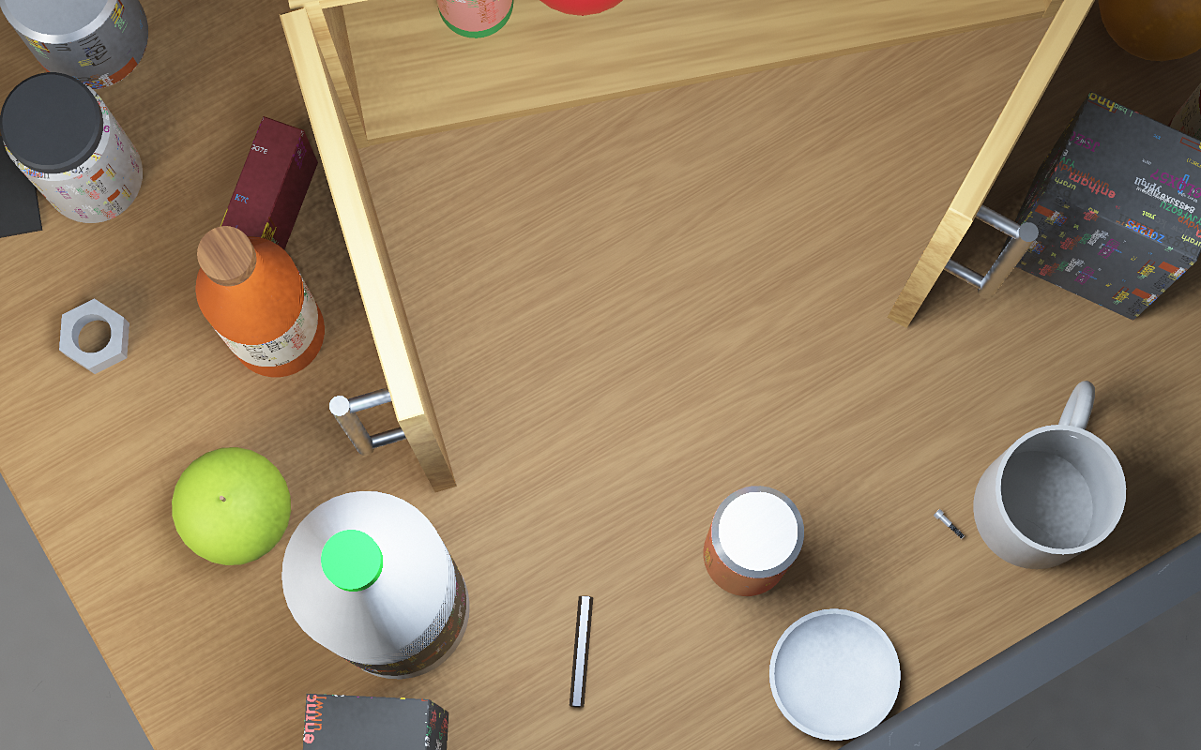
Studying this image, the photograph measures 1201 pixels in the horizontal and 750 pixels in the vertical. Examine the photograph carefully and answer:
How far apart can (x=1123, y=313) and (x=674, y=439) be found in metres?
0.292

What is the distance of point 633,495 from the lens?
1.643 m

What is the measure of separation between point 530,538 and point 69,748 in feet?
3.163

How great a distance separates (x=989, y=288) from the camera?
1.562 meters

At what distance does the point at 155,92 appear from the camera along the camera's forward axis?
168.6 centimetres

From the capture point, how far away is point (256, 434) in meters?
1.650

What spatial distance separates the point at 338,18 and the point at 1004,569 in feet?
1.734

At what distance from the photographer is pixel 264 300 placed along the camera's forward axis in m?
1.493

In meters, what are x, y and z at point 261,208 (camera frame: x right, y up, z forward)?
(-0.204, 0.100, 1.589)

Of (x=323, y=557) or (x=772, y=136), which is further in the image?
(x=772, y=136)

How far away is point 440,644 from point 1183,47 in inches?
23.20

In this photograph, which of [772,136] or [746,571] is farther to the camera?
[772,136]

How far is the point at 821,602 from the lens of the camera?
1632mm

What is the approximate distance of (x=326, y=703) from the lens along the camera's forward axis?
1440 millimetres

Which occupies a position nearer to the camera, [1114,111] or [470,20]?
[1114,111]

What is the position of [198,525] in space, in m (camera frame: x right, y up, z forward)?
(-0.240, -0.090, 1.580)

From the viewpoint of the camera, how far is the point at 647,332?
1.660 m
